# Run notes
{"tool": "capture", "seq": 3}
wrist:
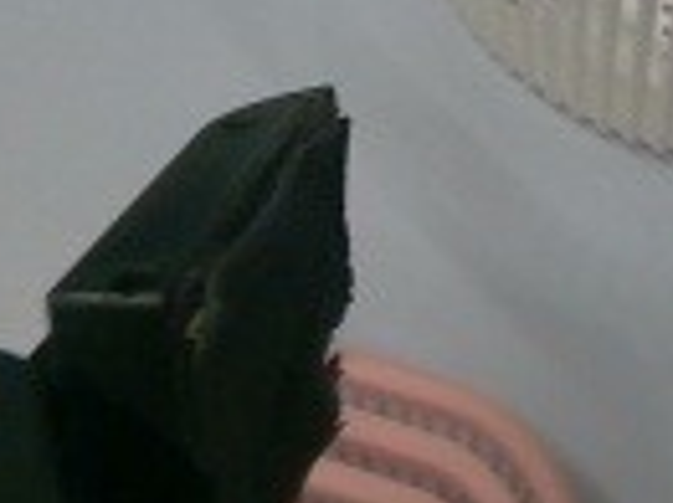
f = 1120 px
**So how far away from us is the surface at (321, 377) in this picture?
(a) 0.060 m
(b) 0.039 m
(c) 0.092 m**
(c)

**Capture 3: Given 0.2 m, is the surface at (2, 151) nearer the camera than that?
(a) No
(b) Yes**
(a)

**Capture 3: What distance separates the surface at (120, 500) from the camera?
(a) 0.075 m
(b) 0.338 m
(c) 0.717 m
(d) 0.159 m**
(a)

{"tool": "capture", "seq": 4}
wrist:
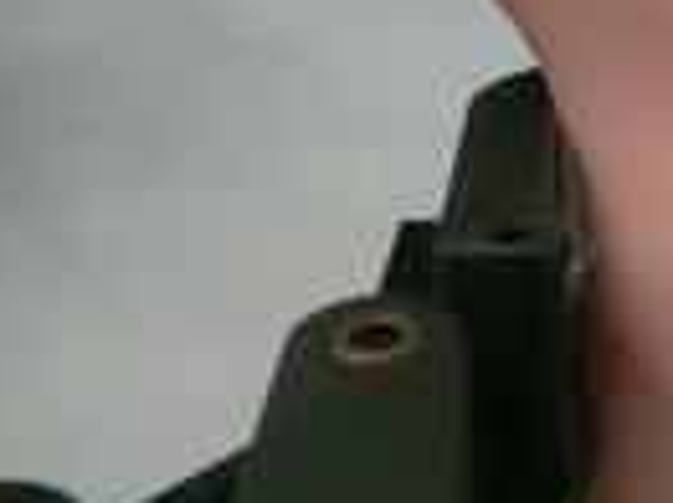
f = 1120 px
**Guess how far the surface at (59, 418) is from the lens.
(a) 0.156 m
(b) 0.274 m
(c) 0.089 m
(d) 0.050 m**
(b)

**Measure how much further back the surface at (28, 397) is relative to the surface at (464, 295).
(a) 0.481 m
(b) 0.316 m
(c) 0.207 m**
(c)

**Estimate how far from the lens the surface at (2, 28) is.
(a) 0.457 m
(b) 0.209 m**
(a)

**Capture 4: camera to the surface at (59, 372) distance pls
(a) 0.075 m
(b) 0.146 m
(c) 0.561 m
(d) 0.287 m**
(d)

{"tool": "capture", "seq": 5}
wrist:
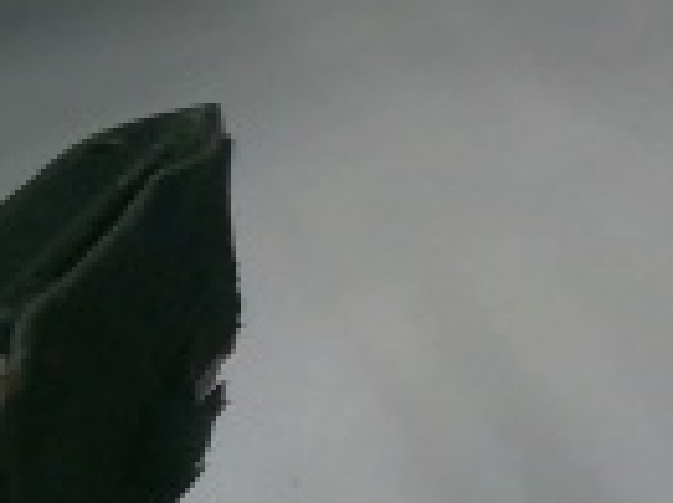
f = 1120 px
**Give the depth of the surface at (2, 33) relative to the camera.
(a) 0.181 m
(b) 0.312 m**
(b)

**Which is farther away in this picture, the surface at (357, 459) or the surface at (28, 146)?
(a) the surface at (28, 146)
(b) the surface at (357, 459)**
(a)

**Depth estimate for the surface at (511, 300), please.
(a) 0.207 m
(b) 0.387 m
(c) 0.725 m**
(a)

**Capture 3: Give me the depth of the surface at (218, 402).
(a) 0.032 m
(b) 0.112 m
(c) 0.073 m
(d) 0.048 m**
(c)

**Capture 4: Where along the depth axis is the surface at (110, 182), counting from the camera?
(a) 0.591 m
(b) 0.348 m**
(b)

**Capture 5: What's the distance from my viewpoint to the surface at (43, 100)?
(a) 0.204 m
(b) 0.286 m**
(b)

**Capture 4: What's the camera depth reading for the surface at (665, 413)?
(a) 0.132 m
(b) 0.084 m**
(b)

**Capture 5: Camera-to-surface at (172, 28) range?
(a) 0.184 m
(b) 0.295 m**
(b)

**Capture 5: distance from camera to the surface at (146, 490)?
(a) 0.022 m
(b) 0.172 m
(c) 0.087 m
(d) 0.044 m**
(c)

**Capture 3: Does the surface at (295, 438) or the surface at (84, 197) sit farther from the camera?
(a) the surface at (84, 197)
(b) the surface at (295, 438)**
(a)

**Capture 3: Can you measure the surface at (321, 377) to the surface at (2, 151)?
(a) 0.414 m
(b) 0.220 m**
(b)

